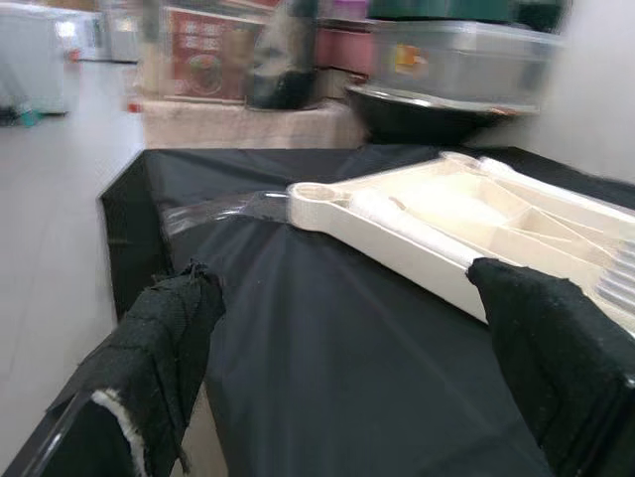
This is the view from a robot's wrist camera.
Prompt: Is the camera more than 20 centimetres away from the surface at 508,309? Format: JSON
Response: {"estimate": false}

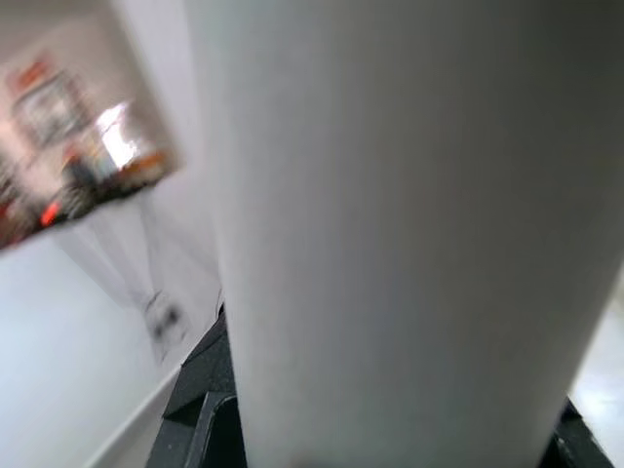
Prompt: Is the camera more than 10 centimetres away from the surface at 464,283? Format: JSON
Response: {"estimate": false}

